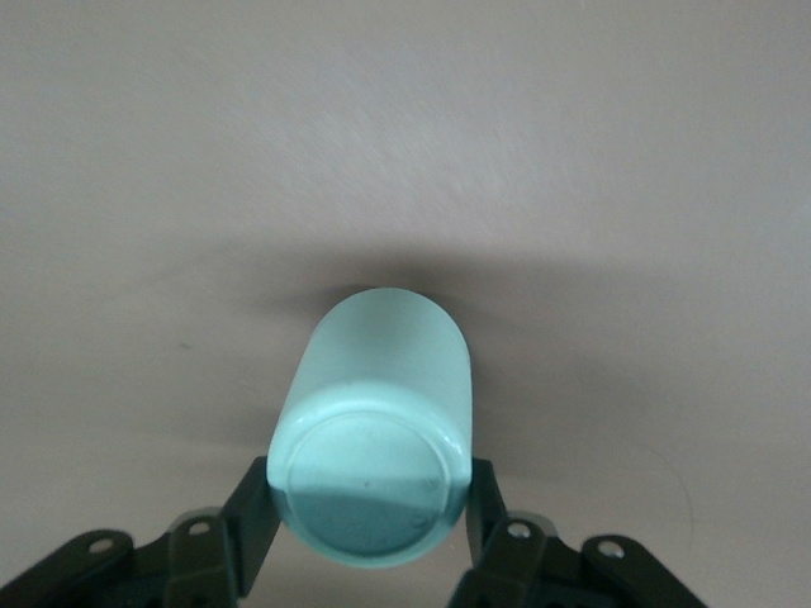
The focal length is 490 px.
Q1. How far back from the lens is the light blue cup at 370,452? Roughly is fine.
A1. about 5in

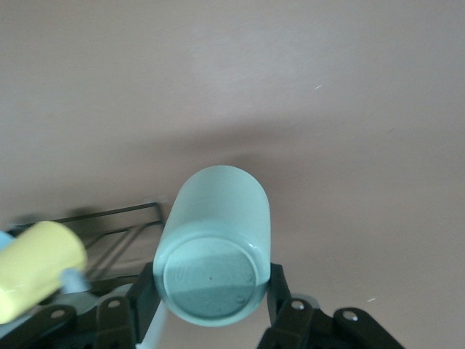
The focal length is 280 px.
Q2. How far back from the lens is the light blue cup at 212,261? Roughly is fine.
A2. about 5in

